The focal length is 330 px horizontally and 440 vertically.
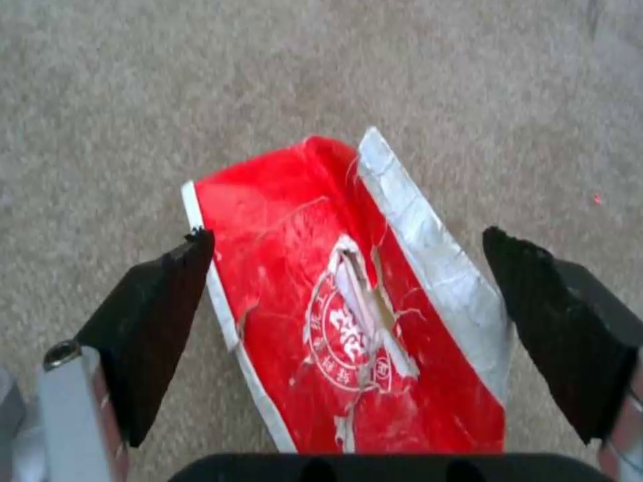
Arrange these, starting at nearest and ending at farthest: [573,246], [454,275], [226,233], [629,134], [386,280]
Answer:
[454,275]
[386,280]
[226,233]
[573,246]
[629,134]

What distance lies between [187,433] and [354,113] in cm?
16.1

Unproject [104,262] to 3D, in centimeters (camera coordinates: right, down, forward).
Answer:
(-9.8, 0.7, 14.6)

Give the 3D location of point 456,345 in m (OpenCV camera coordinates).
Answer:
(0.039, 0.022, 0.094)

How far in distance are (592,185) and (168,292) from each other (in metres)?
0.27

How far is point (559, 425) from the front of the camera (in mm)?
159

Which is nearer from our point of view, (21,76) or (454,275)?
(454,275)

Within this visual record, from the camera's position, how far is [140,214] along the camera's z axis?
15.7cm

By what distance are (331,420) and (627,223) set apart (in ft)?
0.77

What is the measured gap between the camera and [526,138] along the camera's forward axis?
23.1 cm

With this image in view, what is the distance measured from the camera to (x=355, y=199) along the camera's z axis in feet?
0.42

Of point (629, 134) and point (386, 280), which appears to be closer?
point (386, 280)

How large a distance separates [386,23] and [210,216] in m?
0.18

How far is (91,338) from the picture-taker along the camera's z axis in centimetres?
7.0

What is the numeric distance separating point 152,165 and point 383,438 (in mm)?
146

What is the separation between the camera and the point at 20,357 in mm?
128

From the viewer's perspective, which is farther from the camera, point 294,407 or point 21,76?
point 21,76

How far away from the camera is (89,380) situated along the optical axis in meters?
0.06

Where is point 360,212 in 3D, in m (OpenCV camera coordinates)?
(0.015, -0.009, 0.128)

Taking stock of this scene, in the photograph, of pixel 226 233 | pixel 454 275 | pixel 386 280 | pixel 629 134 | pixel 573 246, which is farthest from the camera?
pixel 629 134

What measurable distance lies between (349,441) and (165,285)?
0.235 feet

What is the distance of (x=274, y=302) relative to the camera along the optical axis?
0.13 m

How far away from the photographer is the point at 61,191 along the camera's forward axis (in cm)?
15.5
